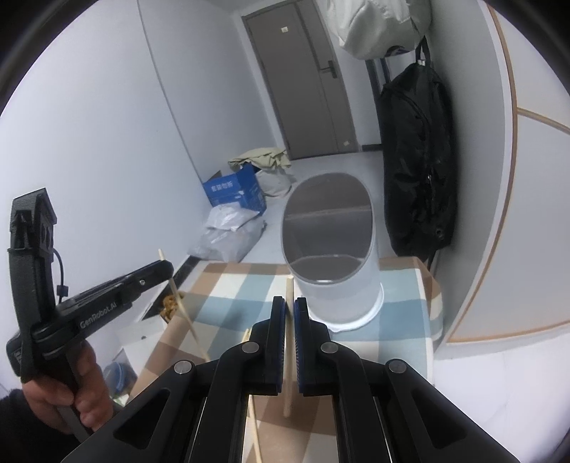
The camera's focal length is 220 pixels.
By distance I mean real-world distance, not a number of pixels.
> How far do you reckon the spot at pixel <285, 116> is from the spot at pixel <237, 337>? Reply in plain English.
Looks like 2.473 metres.
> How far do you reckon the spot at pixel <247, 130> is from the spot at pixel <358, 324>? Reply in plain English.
Looks like 2.021 metres.
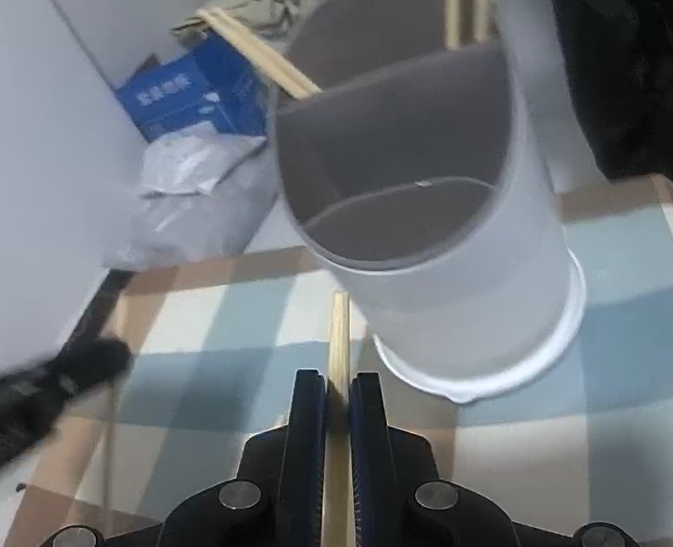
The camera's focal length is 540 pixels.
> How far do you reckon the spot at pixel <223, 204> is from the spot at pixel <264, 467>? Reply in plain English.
Looks like 1.112 metres.
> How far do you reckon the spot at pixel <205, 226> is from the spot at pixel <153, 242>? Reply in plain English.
Looks like 0.147 metres.
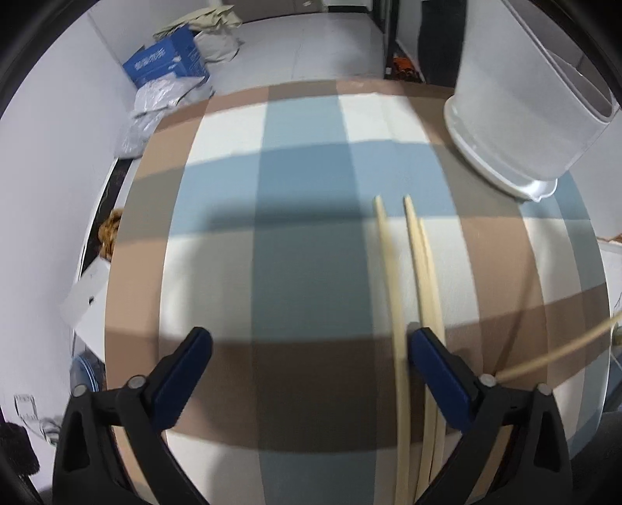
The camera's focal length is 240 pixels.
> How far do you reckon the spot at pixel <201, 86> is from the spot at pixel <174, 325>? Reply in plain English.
Looks like 1.066 metres.
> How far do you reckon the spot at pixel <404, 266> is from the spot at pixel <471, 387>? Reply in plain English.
Looks like 0.076 metres.
